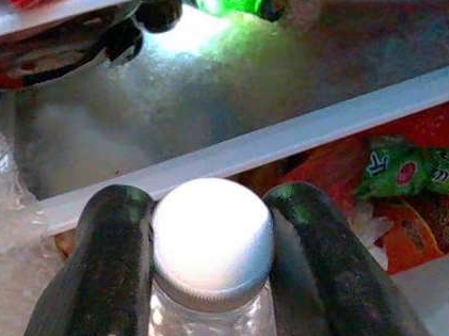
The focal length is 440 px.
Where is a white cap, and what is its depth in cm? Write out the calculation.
Location: (211, 223)
Edges: (212, 178), (212, 310)
Apparent span = 310 - 178 = 132 px
Actual span ≈ 2.7 cm
Depth = focal length · actual span / apparent span = 440 · 2.7 / 132 = 9.0 cm
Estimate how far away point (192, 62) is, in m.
0.487
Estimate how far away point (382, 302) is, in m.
0.060
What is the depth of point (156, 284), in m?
0.088
